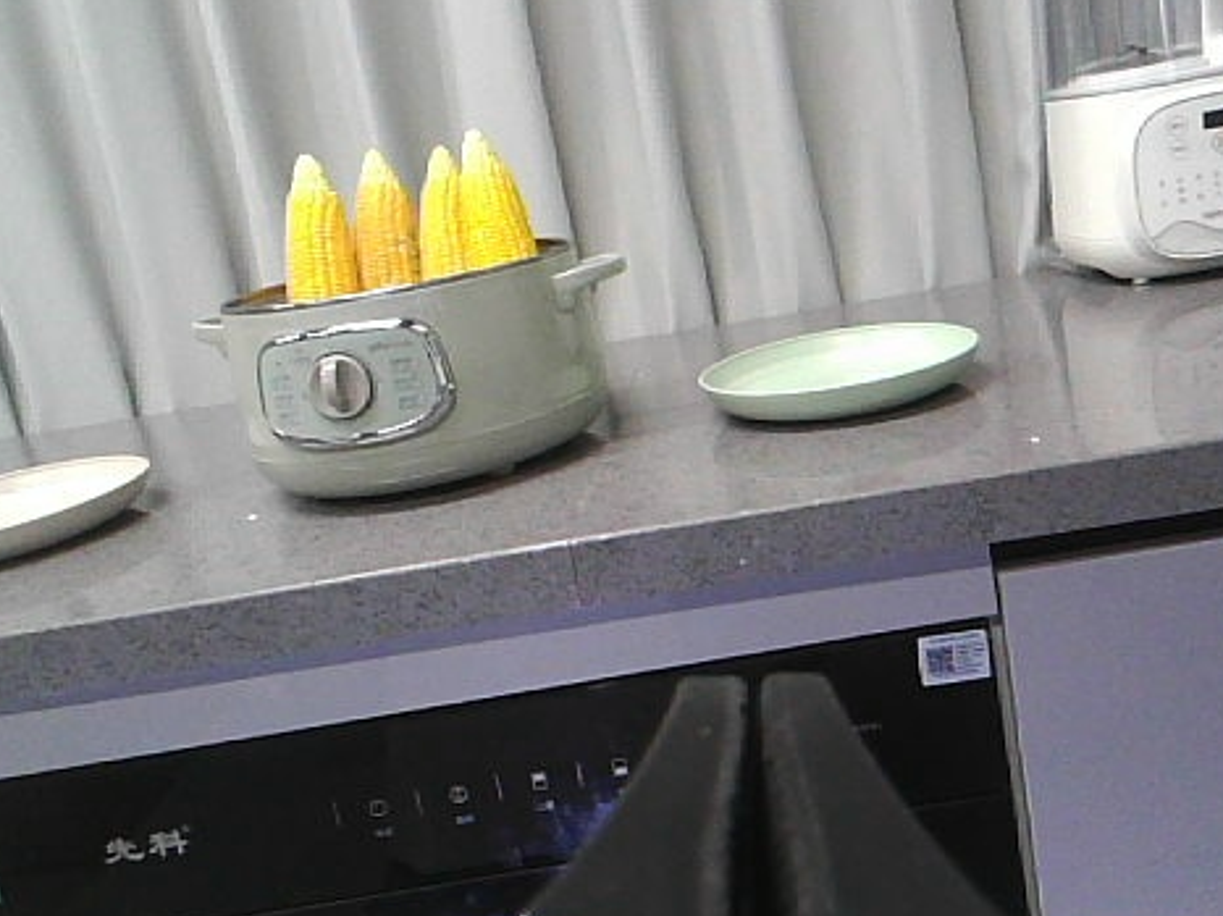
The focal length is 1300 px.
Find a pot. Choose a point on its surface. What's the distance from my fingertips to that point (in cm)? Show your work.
Where the fingertips would meet: pixel (756, 773), depth ≈ 12.0 cm
Pot: pixel (397, 389), depth ≈ 79.2 cm
Forward = object depth - fingertip depth = 79.2 - 12.0 = 67.2 cm
Right of the fingertips ≈ -21.8 cm
Down from the fingertips ≈ -6.6 cm
Total distance = √(forward² + right² + down²) = √(67.2² + (-21.8)² + (-6.6)²) = 71.0 cm
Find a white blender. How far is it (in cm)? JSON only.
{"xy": [1171, 87], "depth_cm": 107.0}
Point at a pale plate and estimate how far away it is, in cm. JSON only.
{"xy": [880, 381], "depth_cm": 82.5}
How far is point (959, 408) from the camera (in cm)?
83.6
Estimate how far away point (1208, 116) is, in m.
1.07
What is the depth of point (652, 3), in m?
1.24
